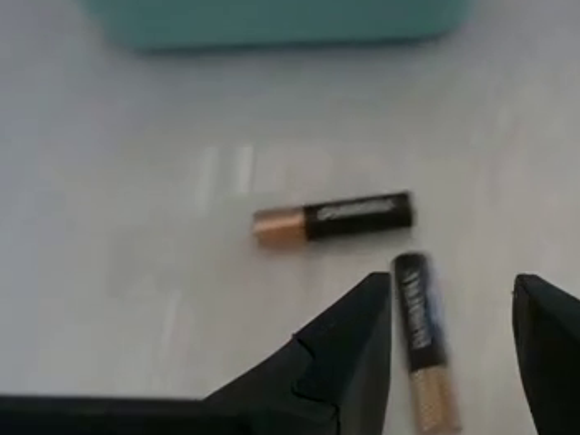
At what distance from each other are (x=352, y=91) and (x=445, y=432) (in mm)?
113

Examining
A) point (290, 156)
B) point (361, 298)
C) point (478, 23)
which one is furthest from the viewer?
point (478, 23)

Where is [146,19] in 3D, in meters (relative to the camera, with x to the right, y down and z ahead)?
(-0.044, -0.063, 0.178)

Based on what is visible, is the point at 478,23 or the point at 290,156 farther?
the point at 478,23

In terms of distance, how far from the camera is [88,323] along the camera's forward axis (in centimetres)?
14.7

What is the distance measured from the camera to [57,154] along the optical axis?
180 mm

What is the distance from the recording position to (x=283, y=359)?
0.232 feet

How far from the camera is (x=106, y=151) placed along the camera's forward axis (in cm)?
17.9

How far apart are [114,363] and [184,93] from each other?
3.62 inches

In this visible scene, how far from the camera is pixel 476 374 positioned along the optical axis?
0.125 meters

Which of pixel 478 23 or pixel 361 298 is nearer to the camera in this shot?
pixel 361 298

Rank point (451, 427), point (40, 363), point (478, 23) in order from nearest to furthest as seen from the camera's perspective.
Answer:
point (451, 427), point (40, 363), point (478, 23)

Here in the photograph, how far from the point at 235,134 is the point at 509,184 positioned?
0.088 m

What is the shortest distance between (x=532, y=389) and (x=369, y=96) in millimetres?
118

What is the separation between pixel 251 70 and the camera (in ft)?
0.630

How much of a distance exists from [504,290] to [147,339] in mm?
92

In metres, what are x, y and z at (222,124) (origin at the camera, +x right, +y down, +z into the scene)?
(-0.021, -0.030, 0.180)

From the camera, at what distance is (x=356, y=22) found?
0.174m

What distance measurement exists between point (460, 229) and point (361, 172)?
3.5 centimetres

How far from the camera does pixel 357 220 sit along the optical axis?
14.7 cm

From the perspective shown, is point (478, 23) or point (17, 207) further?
point (478, 23)

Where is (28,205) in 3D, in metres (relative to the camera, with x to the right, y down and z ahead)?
(-0.074, -0.004, 0.170)

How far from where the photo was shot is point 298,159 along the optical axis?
6.62 inches
